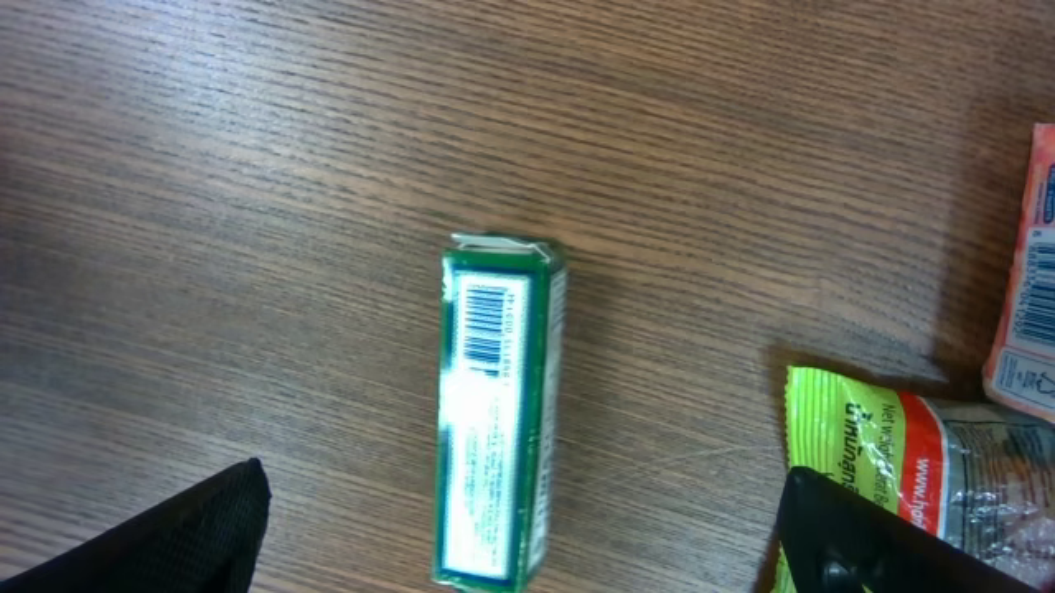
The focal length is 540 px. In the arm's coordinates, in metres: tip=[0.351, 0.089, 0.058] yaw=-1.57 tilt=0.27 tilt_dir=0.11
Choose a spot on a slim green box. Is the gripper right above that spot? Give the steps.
Slim green box: at (503, 270)
Where the gripper would land: (527, 415)
Offset right in the image ≈ -0.005 m
Offset up in the image ≈ 0.035 m
Image right, in the arm's axes = (cos(yaw), sin(yaw)) = (cos(-1.57), sin(-1.57)) = (0.001, -1.000)
Image up, in the arm's axes = (-sin(yaw), cos(yaw)) = (1.000, 0.001)
Move = offset right * image right + offset up * image up = -0.005 * (0.001, -1.000) + 0.035 * (1.000, 0.001) = (0.035, 0.005) m
Goal = tip + move = (0.351, 0.089) + (0.035, 0.005) = (0.386, 0.094) m
Length of the move = sqrt(0.035^2 + 0.005^2) = 0.035 m
Lined up (within 0.02 m)? 0.035 >= 0.02, so no
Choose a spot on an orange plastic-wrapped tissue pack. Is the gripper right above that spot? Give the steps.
Orange plastic-wrapped tissue pack: at (1019, 364)
Where the gripper would land: (527, 415)
Offset right in the image ≈ 0.129 m
Offset up in the image ≈ 0.010 m
Image right, in the arm's axes = (cos(yaw), sin(yaw)) = (cos(-1.57), sin(-1.57)) = (0.001, -1.000)
Image up, in the arm's axes = (-sin(yaw), cos(yaw)) = (1.000, 0.001)
Move = offset right * image right + offset up * image up = 0.129 * (0.001, -1.000) + 0.010 * (1.000, 0.001) = (0.010, -0.129) m
Goal = tip + move = (0.351, 0.089) + (0.010, -0.129) = (0.361, -0.040) m
Length of the move = sqrt(0.010^2 + (-0.129)^2) = 0.129 m
Lined up (within 0.02 m)? 0.129 >= 0.02, so no
